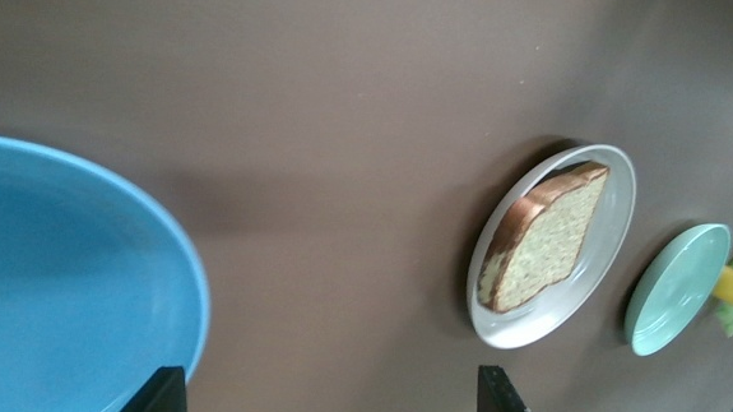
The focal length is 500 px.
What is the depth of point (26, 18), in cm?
18.3
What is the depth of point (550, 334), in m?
0.534
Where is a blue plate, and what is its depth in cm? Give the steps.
Position in the image: (676, 285)
Edges: (631, 345), (721, 224)
Size in the image = √((721 - 631)² + (345 - 224)²) = 151 px
Real size ≈ 18.6 cm
Distance = focal length · real size / size in the image = 500 · 18.6 / 151 = 61.6 cm
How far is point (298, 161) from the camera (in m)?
0.273
